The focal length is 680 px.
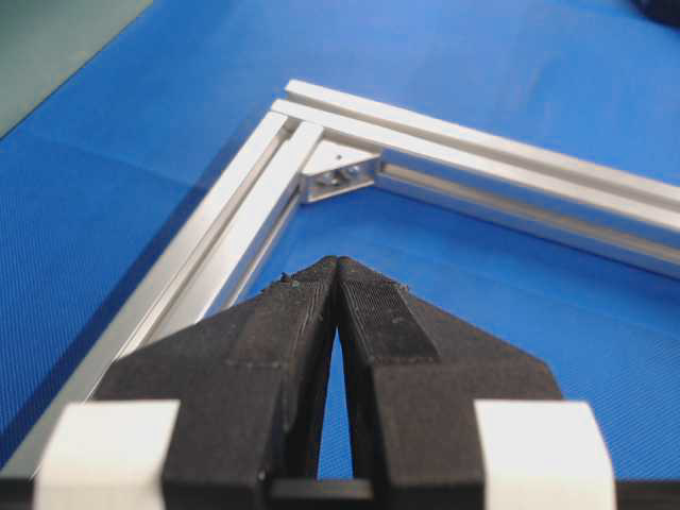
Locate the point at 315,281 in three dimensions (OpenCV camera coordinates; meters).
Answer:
(-0.002, 0.006, 0.129)

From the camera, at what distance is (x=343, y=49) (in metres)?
0.42

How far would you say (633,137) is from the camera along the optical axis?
1.236 ft

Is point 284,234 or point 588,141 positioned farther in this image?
point 588,141

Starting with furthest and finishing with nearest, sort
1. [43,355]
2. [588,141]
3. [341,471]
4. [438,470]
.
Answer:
[588,141]
[43,355]
[341,471]
[438,470]

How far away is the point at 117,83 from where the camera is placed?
1.253ft

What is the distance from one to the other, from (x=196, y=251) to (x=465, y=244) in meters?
0.12

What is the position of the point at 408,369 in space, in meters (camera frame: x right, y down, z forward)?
(0.009, 0.013, 0.075)

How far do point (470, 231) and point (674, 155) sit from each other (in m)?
0.14

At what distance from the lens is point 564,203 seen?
1.004ft

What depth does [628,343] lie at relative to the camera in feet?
0.93

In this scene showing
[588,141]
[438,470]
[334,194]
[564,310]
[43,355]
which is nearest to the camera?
[438,470]

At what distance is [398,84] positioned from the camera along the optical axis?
397mm

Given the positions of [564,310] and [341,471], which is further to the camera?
[564,310]

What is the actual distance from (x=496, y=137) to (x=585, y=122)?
8.5 cm

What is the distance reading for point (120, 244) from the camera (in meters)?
0.30

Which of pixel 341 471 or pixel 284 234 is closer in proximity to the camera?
pixel 341 471

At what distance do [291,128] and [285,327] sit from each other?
0.25 meters

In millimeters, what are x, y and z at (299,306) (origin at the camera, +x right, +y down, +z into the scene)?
(-5, 9, 107)

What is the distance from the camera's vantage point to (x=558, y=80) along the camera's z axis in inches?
16.17

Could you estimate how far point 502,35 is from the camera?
17.35 inches

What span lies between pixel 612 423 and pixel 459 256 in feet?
0.31

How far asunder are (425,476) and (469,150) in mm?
283
